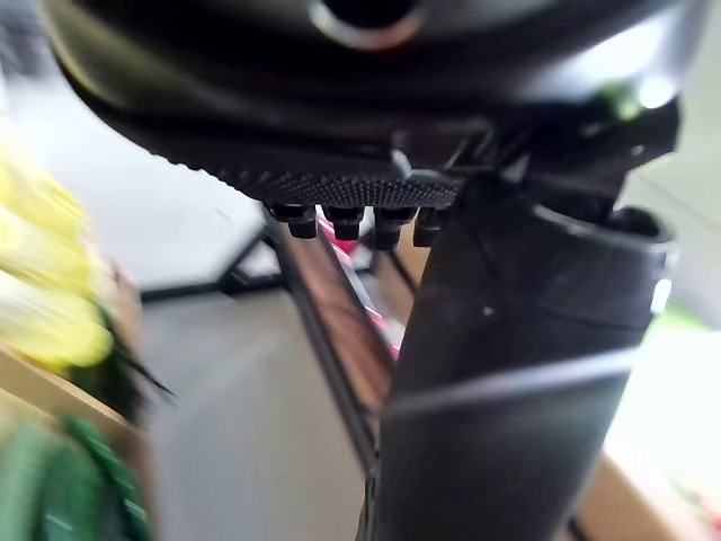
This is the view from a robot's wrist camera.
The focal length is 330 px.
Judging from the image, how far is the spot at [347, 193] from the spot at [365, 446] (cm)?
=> 40.4 centimetres.
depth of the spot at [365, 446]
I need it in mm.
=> 411 millimetres.
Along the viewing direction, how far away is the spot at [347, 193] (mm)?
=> 68 millimetres.
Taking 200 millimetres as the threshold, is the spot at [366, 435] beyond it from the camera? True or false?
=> True.
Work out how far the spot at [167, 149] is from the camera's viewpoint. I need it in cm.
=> 5.5 centimetres.
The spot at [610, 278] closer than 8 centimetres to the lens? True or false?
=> True.
